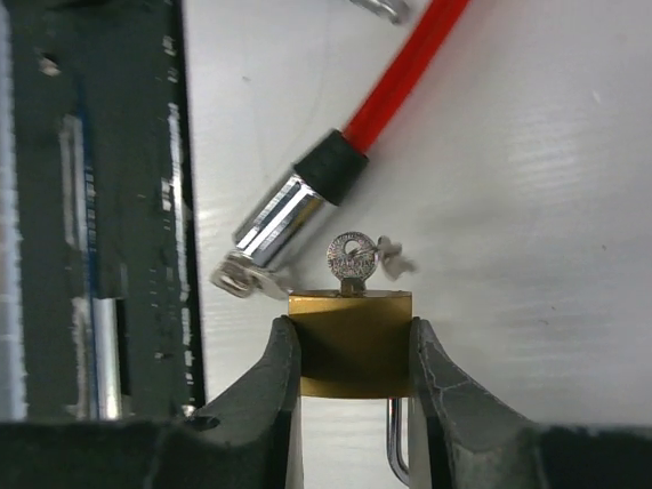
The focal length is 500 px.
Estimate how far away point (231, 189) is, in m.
0.226
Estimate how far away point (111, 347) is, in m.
0.249
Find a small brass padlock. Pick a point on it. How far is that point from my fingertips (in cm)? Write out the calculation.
Where the fingertips would meet: at (363, 329), depth ~ 15.0 cm
Small brass padlock: at (352, 320), depth ~ 14.3 cm
Forward = object depth - fingertip depth = 14.3 - 15.0 = -0.7 cm
Right of the fingertips ~ -0.3 cm
Down from the fingertips ~ -0.3 cm
Total distance = sqrt(forward**2 + right**2 + down**2) = sqrt((-0.7)**2 + (-0.3)**2 + (-0.3)**2) = 0.8 cm
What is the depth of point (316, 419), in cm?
20.8
